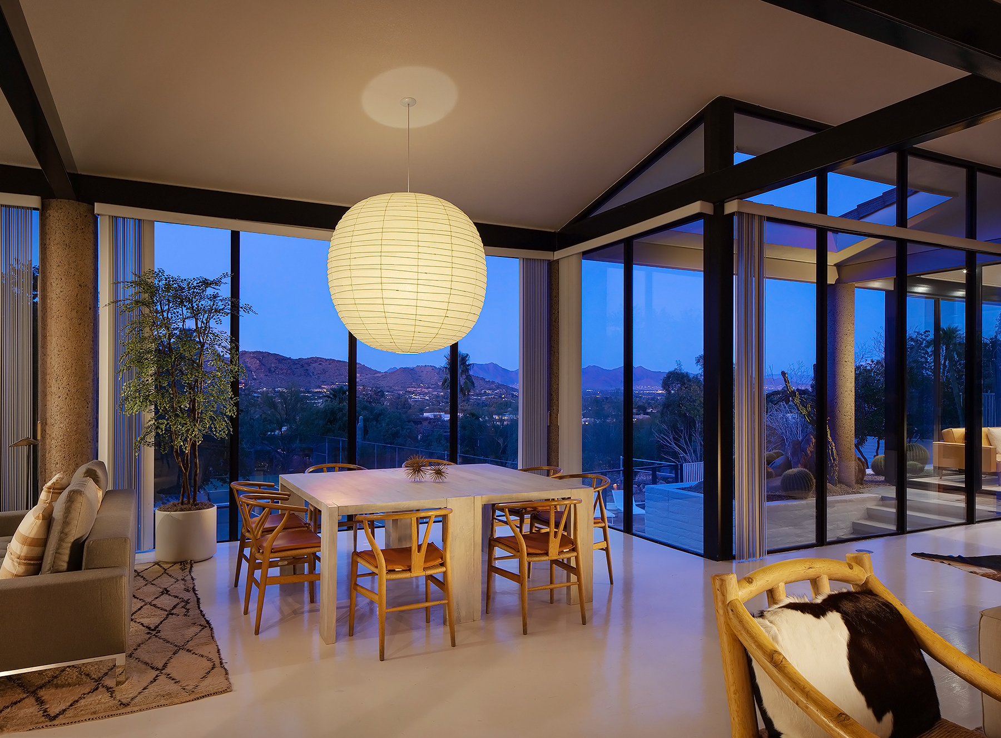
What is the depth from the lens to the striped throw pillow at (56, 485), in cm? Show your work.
Edges: (64, 473), (40, 503)
Actual span across the view ≈ 19.5 cm
Apparent span = √((64 - 40)² + (503 - 473)²) = 38 px
Focal length ≈ 680 px
Distance = focal length × actual span / apparent span = 680 × 19.5 / 38 = 348.9 cm
